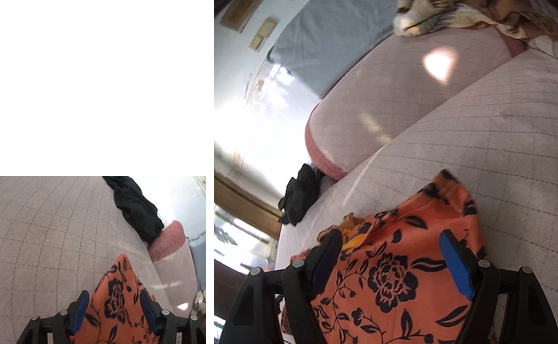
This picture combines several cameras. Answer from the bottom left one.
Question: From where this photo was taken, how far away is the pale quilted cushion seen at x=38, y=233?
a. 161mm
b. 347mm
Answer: a

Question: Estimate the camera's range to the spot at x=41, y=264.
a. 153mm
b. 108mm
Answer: a

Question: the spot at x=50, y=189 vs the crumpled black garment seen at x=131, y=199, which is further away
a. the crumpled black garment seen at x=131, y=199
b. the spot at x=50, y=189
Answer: a

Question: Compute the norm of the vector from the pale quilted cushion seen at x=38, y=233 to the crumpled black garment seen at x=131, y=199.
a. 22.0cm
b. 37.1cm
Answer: b

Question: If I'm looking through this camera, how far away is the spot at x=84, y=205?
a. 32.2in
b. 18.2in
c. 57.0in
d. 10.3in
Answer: d

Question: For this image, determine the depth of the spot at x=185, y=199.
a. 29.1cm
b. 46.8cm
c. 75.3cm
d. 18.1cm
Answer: b

